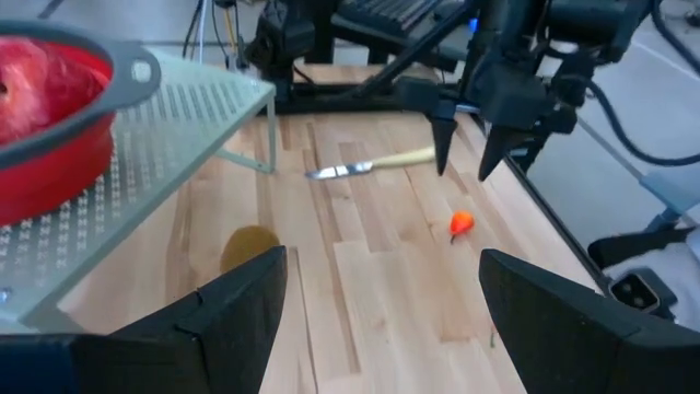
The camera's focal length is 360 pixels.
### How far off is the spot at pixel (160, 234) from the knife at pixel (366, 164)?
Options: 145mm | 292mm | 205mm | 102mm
292mm

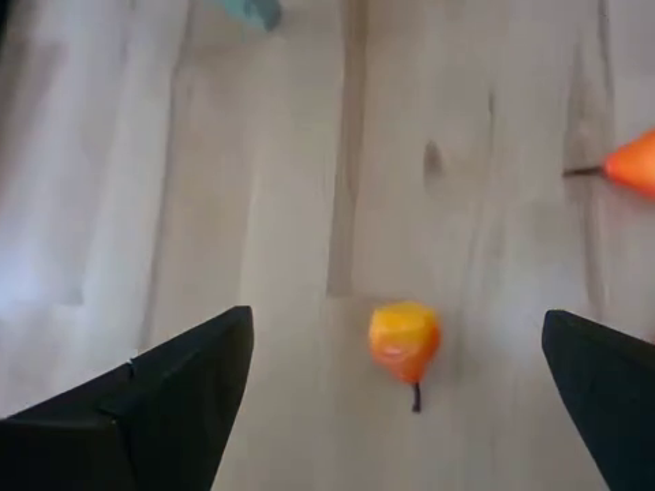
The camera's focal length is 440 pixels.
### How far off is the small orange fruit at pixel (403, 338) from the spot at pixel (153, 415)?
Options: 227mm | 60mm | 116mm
116mm

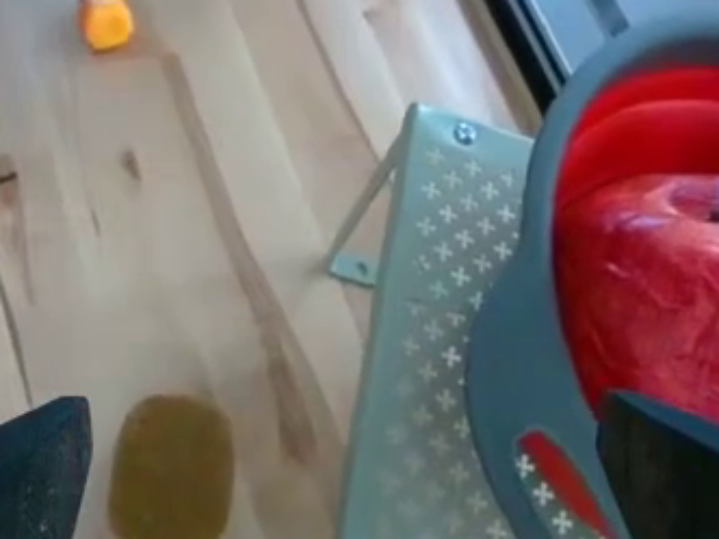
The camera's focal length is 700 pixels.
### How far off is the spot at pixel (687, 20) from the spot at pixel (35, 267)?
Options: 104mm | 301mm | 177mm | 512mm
301mm

